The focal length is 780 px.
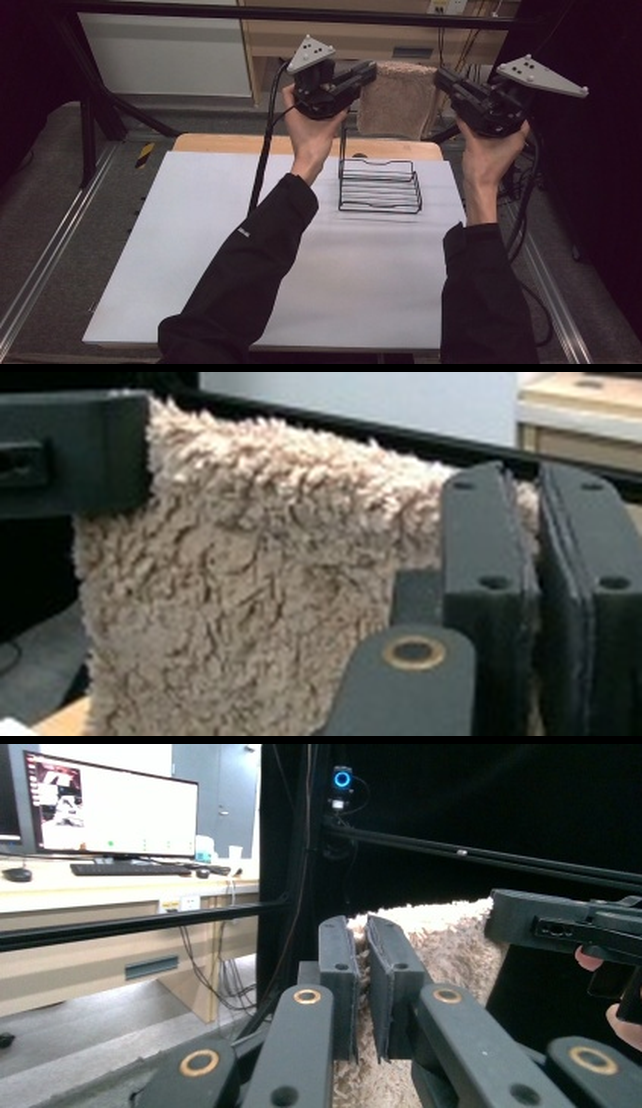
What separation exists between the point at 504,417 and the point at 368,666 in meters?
1.440

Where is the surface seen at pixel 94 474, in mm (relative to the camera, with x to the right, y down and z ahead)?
(-45, -17, 167)

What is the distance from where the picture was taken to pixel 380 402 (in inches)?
63.31

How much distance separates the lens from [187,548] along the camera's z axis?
174mm

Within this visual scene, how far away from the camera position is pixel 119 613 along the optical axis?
187 mm

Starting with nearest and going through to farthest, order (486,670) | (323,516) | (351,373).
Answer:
(486,670), (323,516), (351,373)

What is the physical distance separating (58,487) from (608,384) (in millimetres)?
1439

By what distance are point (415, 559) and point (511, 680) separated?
74 millimetres

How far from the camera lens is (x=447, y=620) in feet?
0.252

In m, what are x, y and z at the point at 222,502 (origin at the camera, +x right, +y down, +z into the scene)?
(-0.020, -0.011, 0.166)

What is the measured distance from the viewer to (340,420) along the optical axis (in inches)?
53.47

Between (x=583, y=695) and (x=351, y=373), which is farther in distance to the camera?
(x=351, y=373)

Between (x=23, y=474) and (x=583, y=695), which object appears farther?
(x=23, y=474)

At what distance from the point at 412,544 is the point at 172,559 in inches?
2.17

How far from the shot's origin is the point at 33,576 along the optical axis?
189.5cm

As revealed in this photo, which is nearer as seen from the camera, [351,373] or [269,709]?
[269,709]

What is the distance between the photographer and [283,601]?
16.9 cm

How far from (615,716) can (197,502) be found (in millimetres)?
110

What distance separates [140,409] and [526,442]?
4.442 ft

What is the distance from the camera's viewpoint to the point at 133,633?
0.186 metres

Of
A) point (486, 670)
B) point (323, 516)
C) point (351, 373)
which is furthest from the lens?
point (351, 373)

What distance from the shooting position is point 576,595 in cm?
7.7

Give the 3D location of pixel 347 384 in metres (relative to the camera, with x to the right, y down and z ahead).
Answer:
(0.060, -0.361, 1.643)
